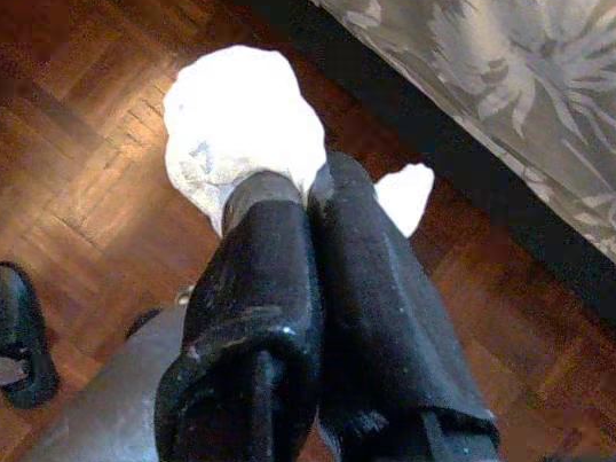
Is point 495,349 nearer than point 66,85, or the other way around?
point 66,85

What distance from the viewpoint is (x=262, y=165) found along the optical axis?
8.2cm

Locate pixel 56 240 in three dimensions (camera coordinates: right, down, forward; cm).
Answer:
(-34.6, 1.3, 61.5)

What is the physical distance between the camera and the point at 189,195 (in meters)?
0.099

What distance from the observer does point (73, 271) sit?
620 millimetres

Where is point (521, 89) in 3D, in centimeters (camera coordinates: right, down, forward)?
(18.2, -12.0, 40.4)

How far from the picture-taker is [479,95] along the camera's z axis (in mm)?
448

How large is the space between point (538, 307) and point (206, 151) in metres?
0.769

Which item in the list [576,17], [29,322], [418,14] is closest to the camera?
[576,17]

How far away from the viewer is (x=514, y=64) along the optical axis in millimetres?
384

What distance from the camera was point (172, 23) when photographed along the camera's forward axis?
619 mm

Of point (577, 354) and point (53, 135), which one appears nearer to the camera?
point (53, 135)

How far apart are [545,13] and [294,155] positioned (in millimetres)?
325

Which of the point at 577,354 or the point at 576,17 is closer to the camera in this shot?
the point at 576,17

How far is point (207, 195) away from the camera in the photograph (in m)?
0.092

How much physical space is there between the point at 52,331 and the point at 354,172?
66.3 cm

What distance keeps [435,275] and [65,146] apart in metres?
0.562

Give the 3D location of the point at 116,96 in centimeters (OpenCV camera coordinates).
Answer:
(-26.1, -18.2, 61.5)

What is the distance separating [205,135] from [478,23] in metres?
0.345

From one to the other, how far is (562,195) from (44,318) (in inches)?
26.39

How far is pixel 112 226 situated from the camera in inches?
24.53

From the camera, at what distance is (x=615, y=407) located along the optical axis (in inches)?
30.51

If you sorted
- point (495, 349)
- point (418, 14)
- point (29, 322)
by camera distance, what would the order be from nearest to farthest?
1. point (418, 14)
2. point (29, 322)
3. point (495, 349)
